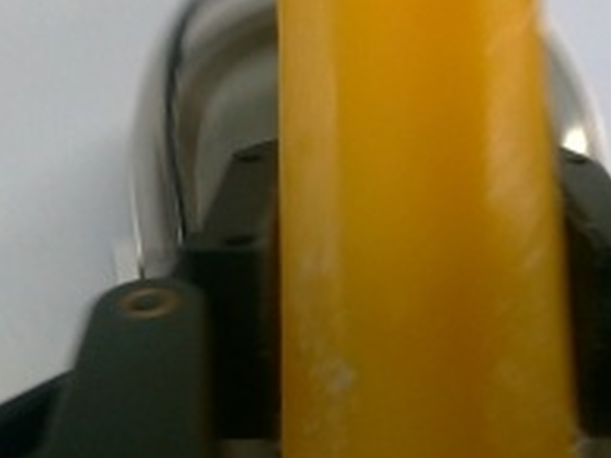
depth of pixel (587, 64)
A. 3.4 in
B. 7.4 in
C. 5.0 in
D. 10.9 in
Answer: B
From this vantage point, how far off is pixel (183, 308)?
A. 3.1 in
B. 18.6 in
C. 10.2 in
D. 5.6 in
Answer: A
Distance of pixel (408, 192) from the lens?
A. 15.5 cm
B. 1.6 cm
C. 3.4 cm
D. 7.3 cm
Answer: D
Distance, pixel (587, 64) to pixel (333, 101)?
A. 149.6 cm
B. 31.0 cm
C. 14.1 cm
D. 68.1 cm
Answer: C
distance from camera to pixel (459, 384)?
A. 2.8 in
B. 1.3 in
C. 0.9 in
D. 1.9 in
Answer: A
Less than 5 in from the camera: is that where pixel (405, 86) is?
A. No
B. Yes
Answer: B
